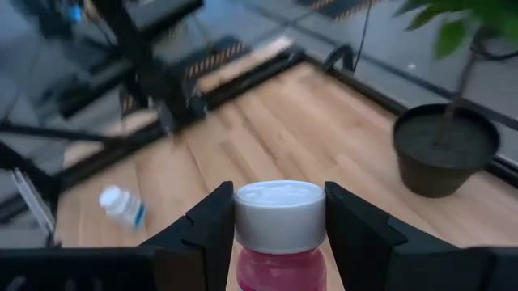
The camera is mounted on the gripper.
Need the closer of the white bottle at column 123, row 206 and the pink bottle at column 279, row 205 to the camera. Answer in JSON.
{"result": "pink bottle"}
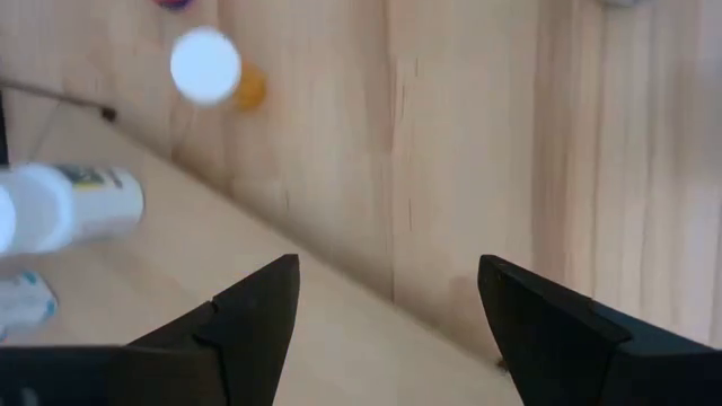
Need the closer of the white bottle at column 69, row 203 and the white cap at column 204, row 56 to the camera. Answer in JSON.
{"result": "white bottle"}
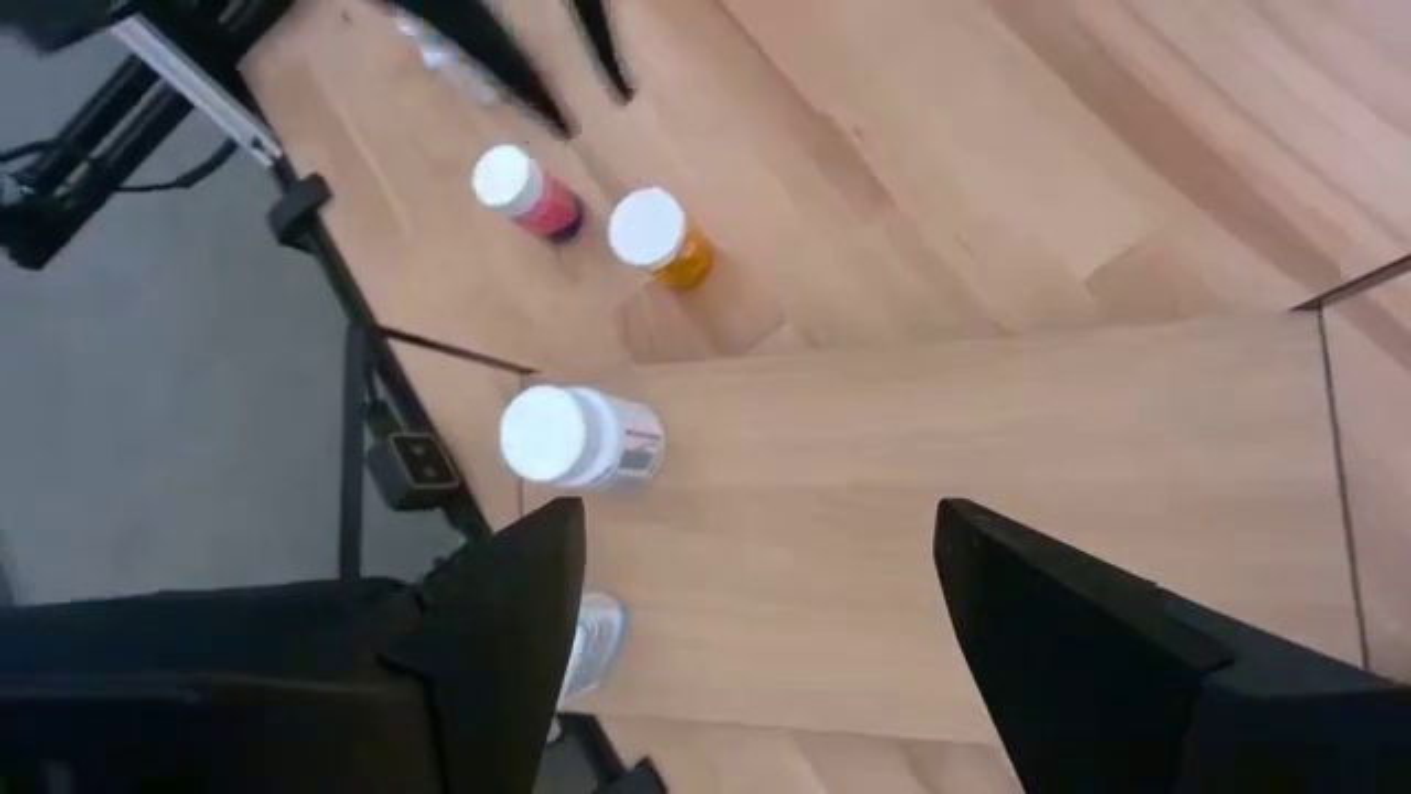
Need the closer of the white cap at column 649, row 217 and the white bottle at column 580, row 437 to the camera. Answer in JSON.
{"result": "white bottle"}
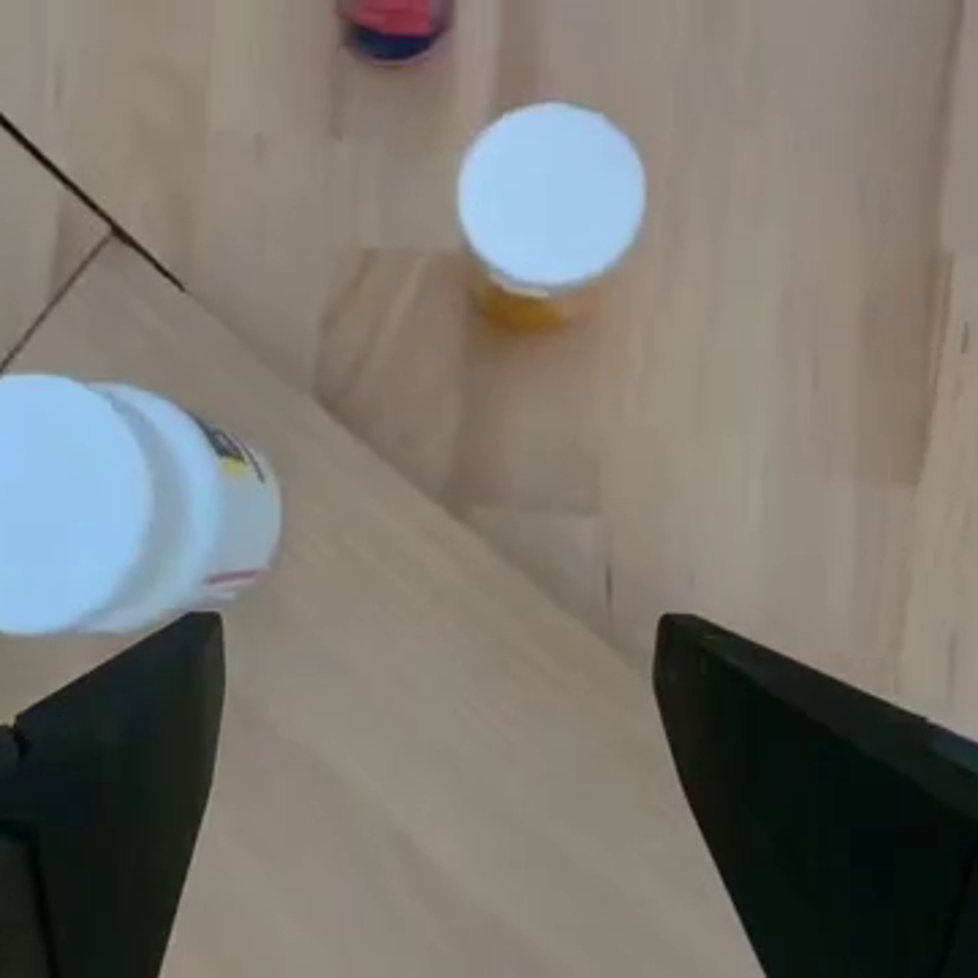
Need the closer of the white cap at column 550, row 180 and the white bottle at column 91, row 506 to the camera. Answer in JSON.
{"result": "white bottle"}
